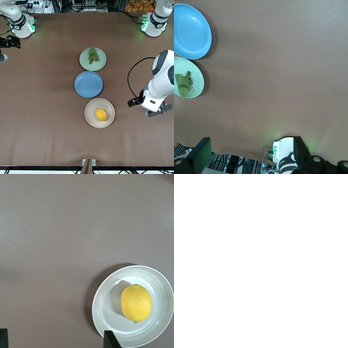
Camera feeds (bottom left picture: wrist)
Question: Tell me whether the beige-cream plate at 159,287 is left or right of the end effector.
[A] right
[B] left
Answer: A

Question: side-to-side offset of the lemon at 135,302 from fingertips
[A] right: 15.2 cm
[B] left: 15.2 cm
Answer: A

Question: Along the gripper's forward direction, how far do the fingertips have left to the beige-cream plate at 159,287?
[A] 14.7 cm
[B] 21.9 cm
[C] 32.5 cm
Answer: B

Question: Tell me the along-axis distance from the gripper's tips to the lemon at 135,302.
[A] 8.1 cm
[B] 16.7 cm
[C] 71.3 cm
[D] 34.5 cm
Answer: B

